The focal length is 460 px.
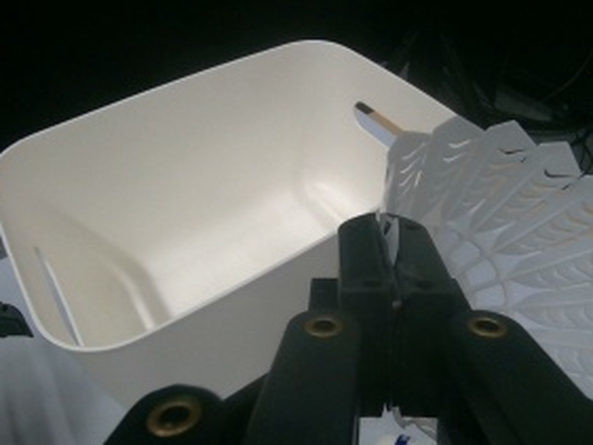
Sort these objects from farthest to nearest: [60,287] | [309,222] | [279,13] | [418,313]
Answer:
1. [279,13]
2. [309,222]
3. [60,287]
4. [418,313]

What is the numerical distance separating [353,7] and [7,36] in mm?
925

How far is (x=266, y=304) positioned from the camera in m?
0.23

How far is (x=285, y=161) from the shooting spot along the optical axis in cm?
43.3

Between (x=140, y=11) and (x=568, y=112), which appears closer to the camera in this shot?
(x=140, y=11)

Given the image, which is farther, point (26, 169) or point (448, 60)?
point (448, 60)

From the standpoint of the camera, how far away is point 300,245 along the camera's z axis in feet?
1.35

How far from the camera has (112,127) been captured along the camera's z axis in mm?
326

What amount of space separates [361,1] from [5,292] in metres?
1.34

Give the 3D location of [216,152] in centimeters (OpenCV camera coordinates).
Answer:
(-6.5, -5.7, 38.6)

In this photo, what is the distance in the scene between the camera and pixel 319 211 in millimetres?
436

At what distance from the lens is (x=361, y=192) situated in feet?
1.36

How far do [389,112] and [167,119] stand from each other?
164mm

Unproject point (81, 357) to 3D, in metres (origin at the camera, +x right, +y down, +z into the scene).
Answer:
(-0.089, 0.057, 0.198)

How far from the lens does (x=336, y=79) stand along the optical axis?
377 millimetres

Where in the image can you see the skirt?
(532, 249)

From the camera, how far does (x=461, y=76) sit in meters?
1.45

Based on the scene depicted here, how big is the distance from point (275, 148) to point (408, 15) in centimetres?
132.6
